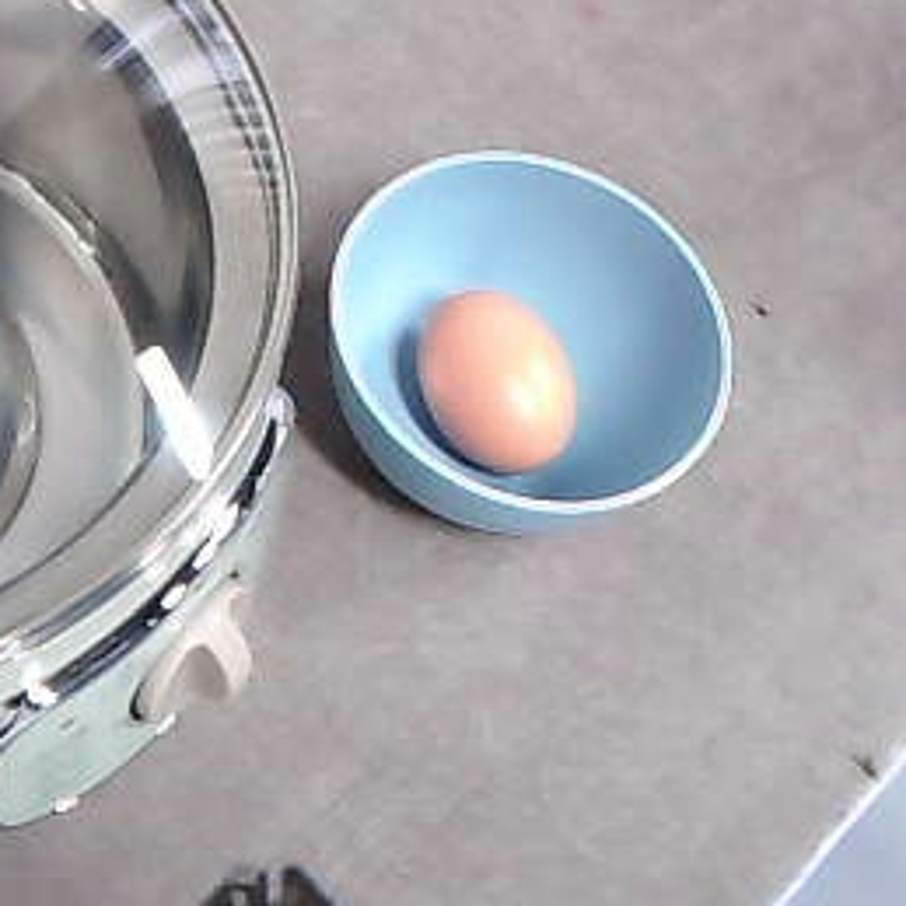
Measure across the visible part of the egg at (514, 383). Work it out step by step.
True size ≈ 4.6 cm
Endpoints: (421, 383), (575, 383)
Apparent size = 575 − 421 = 154 px
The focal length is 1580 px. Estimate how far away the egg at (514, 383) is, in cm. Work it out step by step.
Distance from the camera = focal length × true size / apparent size = 1580 × 4.6 / 154 = 47.2 cm
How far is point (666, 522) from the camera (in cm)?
50.2
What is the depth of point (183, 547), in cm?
32.6
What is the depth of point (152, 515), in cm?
32.5
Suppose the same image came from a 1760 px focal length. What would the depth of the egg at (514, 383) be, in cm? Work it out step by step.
Distance from the camera = focal length × true size / apparent size = 1760 × 4.6 / 154 = 52.6 cm
